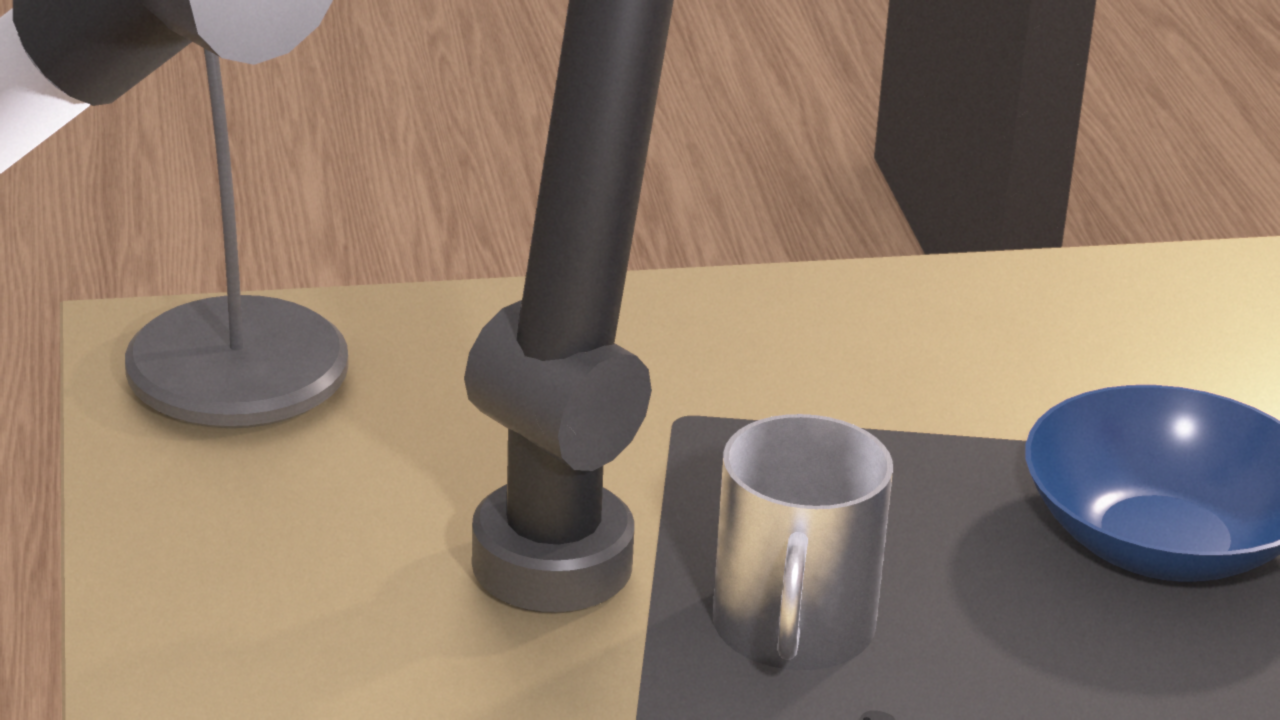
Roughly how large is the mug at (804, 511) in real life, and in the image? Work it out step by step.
Physical span ≈ 13.5 cm
Edge pixels: (793, 669), (811, 415)
Span in pixels = √((811 − 793)² + (669 − 415)²) = 255 px
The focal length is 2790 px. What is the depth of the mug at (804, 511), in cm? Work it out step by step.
Distance = focal length × physical span ÷ span in pixels = 2790 × 13.5 ÷ 255 = 147.7 cm
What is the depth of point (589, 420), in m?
1.44
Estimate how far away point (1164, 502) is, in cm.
160.4
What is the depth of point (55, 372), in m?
2.99
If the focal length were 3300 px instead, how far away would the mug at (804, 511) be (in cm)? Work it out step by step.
Distance = focal length × physical span ÷ span in pixels = 3300 × 13.5 ÷ 255 = 174.7 cm
